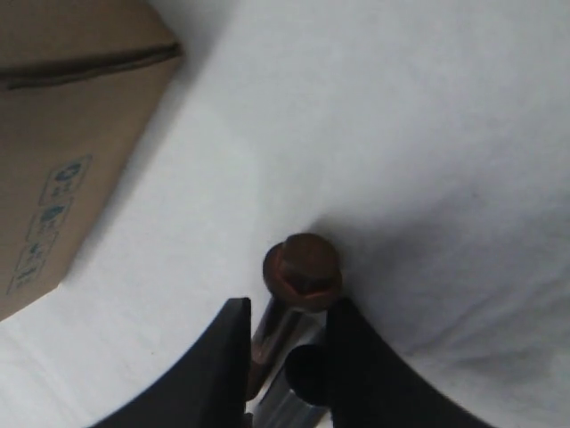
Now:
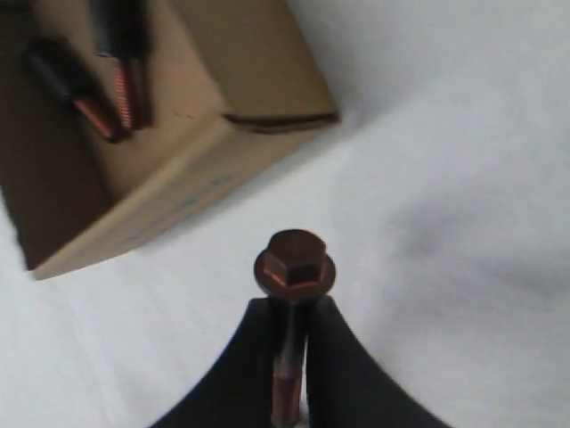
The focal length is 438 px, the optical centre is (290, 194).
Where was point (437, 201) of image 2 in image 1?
[323, 121]
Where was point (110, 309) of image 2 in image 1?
[65, 354]
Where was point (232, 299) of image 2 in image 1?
[166, 307]
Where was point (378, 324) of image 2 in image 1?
hidden
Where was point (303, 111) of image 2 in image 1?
[103, 49]
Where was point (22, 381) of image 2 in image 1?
out of view
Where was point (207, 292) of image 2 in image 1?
[140, 308]
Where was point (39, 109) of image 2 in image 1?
out of view
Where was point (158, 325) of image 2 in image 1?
[110, 357]
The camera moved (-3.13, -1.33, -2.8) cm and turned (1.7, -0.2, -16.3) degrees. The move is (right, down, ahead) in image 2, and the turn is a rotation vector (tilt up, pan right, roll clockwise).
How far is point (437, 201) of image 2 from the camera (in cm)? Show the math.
In image 1: (323, 121)
Lens distortion: small
Without the rotation = (323, 121) rotated by (-1.7, 0.2, 16.3) degrees = (342, 146)
Shift in x = 342 − 437 = -95 px
Pixels from centre = 342 − 290 = 52 px
Depth = (focal length × move right − pixels from centre × move ahead) ÷ shift = (438 × (-3.13) − 52 × (-2.8)) ÷ (-95) = (-1370.94 − (-145.6)) ÷ (-95) = -1225.34 ÷ (-95) = 12.9 cm
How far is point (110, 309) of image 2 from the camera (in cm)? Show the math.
In image 1: (65, 354)
Lens distortion: small
Without the rotation = (65, 354) rotated by (-1.7, 0.2, 16.3) degrees = (27, 298)
Shift in x = 27 − 110 = -83 px
Pixels from centre = 27 − 290 = -263 px
Depth = (focal length × move right − pixels from centre × move ahead) ÷ shift = (438 × (-3.13) − (-263) × (-2.8)) ÷ (-83) = (-1370.94 − 736.4) ÷ (-83) = -2107.34 ÷ (-83) = 25.4 cm
